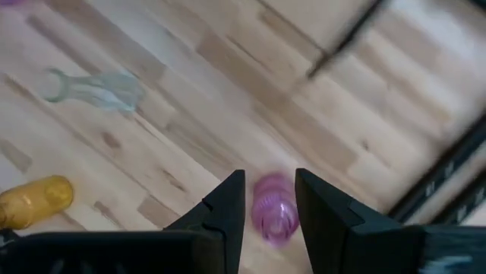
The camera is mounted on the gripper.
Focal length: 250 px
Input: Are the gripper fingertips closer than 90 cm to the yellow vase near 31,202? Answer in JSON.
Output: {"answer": true}
